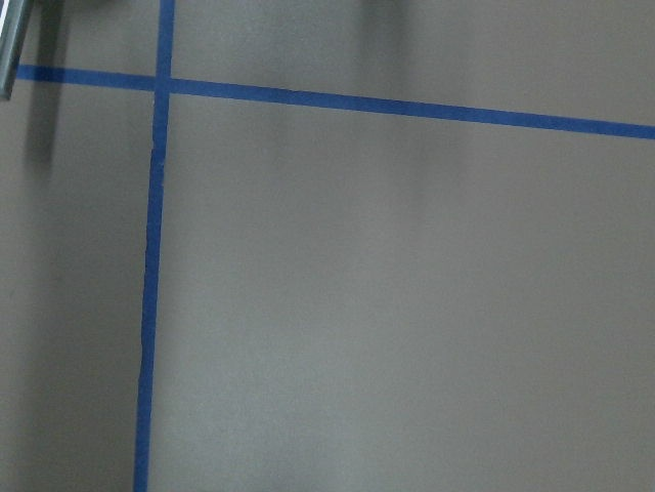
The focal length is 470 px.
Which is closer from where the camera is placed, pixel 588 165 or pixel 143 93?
pixel 143 93

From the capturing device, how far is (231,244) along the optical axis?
33.7 cm

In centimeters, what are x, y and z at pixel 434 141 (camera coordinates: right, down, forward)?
(7.8, -7.5, 34.8)

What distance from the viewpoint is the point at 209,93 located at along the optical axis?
0.330m

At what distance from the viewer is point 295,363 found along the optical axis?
0.346 meters

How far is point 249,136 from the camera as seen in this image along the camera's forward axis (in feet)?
1.096

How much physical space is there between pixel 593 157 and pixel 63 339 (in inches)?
16.12

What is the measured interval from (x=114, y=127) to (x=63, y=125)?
0.108 ft

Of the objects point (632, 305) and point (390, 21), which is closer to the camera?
point (390, 21)

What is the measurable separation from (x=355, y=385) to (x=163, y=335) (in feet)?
0.473

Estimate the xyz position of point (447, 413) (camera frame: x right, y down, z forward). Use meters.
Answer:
(0.091, 0.129, 0.360)

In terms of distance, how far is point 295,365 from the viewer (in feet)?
1.136

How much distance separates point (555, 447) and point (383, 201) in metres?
0.237

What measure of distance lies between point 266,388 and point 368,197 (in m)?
0.158

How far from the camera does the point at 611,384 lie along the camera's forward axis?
0.373 m

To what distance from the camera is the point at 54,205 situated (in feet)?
1.062

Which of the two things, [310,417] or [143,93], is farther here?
[310,417]

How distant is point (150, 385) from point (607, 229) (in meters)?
0.361

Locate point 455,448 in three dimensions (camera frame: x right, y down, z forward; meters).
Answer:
(0.097, 0.156, 0.363)

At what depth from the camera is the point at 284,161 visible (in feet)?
1.107

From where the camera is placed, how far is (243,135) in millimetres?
334
